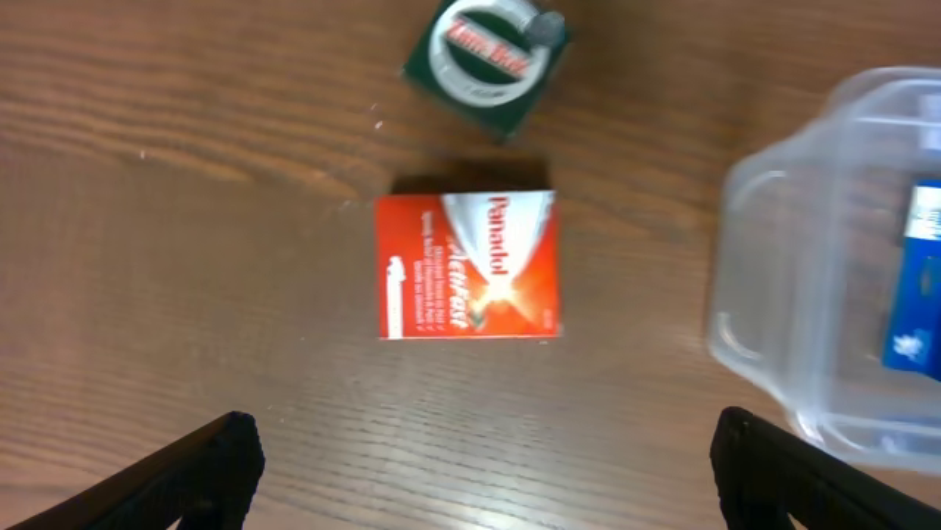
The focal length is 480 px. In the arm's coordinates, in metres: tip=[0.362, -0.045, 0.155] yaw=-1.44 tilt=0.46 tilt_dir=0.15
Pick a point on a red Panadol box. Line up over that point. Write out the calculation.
Red Panadol box: at (468, 273)
Spot straight below the gripper: (474, 337)
Error right in the picture ≈ -0.004 m
Error up in the picture ≈ 0.032 m
Picture right, in the arm's axes = (cos(yaw), sin(yaw)) = (cos(-1.44), sin(-1.44)) = (0.130, -0.991)
Picture up, in the arm's axes = (-sin(yaw), cos(yaw)) = (0.991, 0.130)
Move = error right * picture right + error up * picture up = -0.004 * (0.130, -0.991) + 0.032 * (0.991, 0.130) = (0.031, 0.008) m
Goal = tip + move = (0.362, -0.045) + (0.031, 0.008) = (0.393, -0.037) m
Distance to move = sqrt(0.031^2 + 0.008^2) = 0.032 m
Lined up before the move (within 0.02 m)? 0.032 >= 0.02, so no
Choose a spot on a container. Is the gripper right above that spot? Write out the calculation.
Container: at (818, 193)
Spot straight below the gripper: (474, 337)
Error right in the picture ≈ 0.180 m
Error up in the picture ≈ 0.074 m
Picture right, in the arm's axes = (cos(yaw), sin(yaw)) = (cos(-1.44), sin(-1.44)) = (0.130, -0.991)
Picture up, in the arm's axes = (-sin(yaw), cos(yaw)) = (0.991, 0.130)
Move = error right * picture right + error up * picture up = 0.180 * (0.130, -0.991) + 0.074 * (0.991, 0.130) = (0.097, -0.169) m
Goal = tip + move = (0.362, -0.045) + (0.097, -0.169) = (0.459, -0.214) m
Distance to move = sqrt(0.097^2 + (-0.169)^2) = 0.195 m
Lined up (within 0.02 m)? 0.195 >= 0.02, so no
